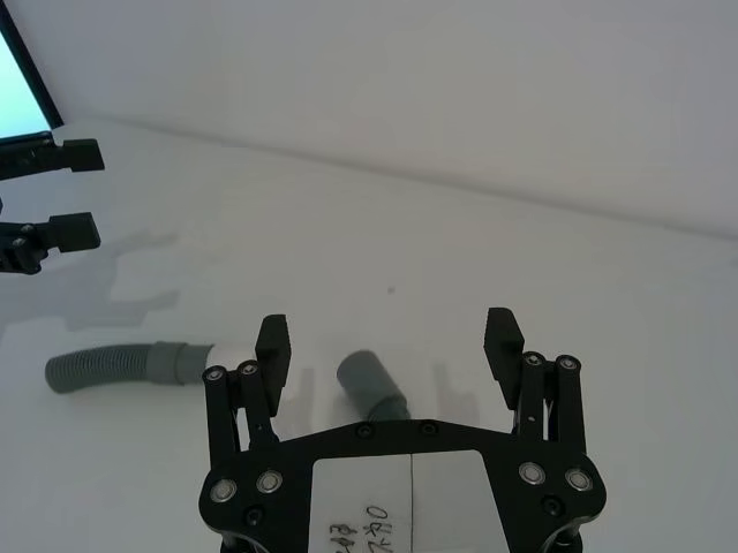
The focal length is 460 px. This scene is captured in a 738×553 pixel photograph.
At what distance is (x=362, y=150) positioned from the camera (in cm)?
43.5

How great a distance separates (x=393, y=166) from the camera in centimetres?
43.3

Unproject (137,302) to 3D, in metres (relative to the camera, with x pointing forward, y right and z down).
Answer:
(0.328, -0.170, 0.019)

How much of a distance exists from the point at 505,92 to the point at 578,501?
12.51 inches

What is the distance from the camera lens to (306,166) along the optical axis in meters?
0.45

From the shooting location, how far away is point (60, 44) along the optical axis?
0.51m

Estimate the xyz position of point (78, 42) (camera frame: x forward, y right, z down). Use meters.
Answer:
(0.496, -0.323, -0.260)

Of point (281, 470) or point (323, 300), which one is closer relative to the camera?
point (281, 470)

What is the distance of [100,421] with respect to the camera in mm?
261

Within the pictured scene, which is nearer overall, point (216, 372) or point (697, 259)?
point (216, 372)

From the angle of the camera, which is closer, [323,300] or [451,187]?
[323,300]

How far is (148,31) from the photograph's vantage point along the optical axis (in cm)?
43.9

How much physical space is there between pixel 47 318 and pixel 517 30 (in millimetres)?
390

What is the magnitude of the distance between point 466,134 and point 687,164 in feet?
0.54

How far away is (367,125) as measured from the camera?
16.30 inches

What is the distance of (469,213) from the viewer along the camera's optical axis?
0.38 meters

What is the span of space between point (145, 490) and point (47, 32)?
541mm

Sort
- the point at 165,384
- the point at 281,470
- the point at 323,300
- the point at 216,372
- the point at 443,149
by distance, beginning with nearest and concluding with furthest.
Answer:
the point at 281,470
the point at 216,372
the point at 165,384
the point at 323,300
the point at 443,149

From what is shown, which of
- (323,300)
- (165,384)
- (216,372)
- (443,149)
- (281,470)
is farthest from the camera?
(443,149)

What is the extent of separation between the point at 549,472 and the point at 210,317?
0.848ft

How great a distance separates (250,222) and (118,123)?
29.4 centimetres

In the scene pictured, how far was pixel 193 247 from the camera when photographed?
0.37 meters

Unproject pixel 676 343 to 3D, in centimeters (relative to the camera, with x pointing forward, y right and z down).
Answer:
(27.4, 18.6, 4.1)
